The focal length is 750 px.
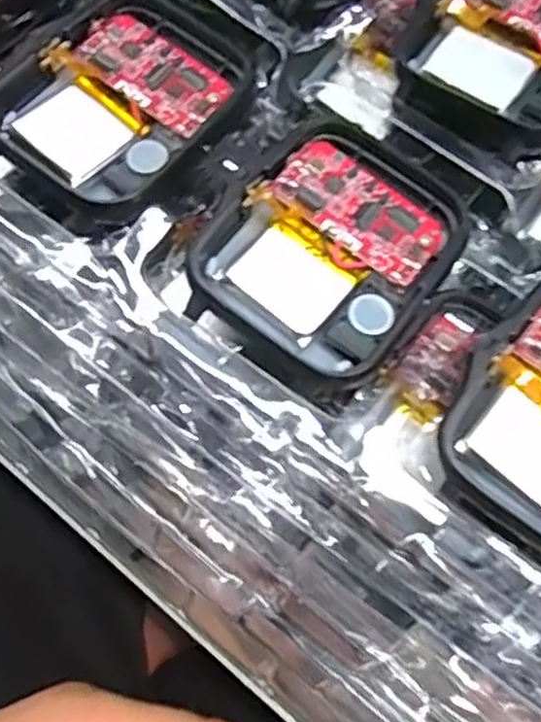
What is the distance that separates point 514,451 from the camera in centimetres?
11.7

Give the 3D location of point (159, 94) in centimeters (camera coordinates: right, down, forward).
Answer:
(-2.1, -5.0, 13.8)

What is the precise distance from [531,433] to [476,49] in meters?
0.074

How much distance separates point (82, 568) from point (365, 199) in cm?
36.6

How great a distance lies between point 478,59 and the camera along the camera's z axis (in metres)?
0.139

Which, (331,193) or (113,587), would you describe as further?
(113,587)

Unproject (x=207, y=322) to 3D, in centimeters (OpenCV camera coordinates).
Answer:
(-1.1, -0.7, 12.7)

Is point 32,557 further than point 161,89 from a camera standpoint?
Yes

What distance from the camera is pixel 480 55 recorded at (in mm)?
139

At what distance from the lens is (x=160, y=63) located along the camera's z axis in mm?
140

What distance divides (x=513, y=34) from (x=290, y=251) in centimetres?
6.2

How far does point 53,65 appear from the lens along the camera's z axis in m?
0.140

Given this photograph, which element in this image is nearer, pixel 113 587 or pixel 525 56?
pixel 525 56

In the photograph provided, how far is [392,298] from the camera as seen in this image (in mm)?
125

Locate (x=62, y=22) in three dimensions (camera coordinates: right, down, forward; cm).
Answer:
(-3.9, -6.3, 13.8)

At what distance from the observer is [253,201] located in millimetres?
130

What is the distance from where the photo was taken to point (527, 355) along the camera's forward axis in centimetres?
12.0

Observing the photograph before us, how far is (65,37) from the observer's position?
0.139 metres

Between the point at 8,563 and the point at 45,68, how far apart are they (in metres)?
0.356
